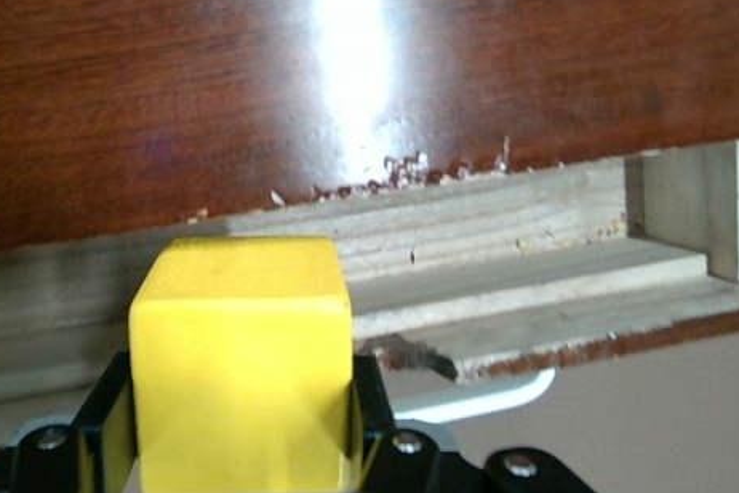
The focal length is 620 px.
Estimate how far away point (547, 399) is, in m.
0.43
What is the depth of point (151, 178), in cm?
16.6
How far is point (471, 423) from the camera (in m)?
0.42
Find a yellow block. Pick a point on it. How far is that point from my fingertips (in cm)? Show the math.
Where the fingertips would meet: pixel (249, 389), depth ≈ 16.4 cm
Yellow block: pixel (242, 349), depth ≈ 14.1 cm
Ahead = object depth - fingertip depth = 14.1 - 16.4 = -2.3 cm
Right of the fingertips ≈ 0.0 cm
Down from the fingertips ≈ -1.7 cm
Straight-line distance = √(ahead² + right² + down²) = √((-2.3)² + 0.0² + (-1.7)²) = 2.9 cm
